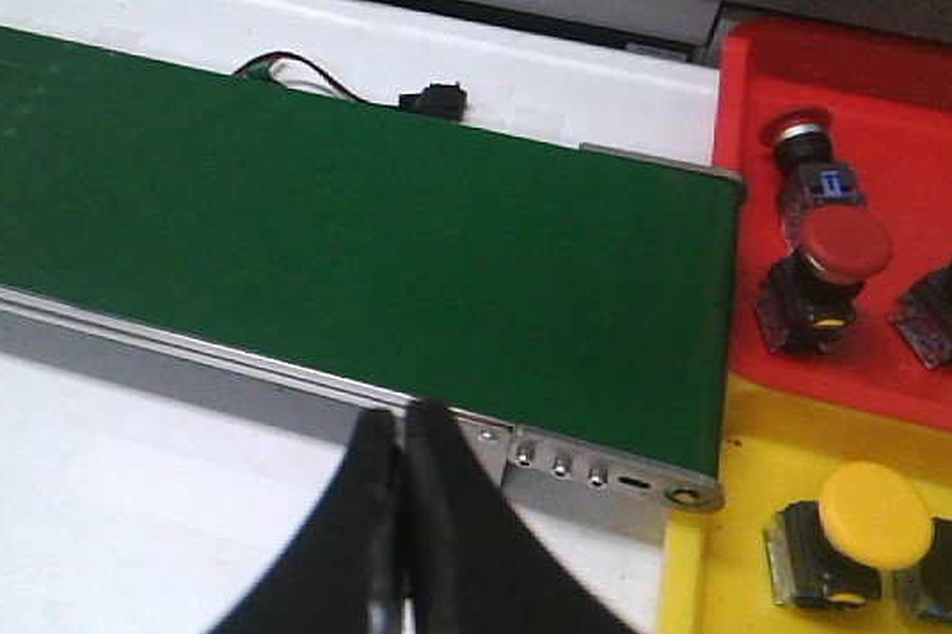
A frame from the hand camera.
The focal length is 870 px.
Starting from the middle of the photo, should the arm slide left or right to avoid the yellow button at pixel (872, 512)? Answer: left
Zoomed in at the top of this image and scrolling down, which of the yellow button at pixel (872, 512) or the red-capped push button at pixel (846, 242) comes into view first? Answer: the red-capped push button
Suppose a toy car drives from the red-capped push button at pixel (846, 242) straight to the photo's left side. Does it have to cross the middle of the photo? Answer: yes
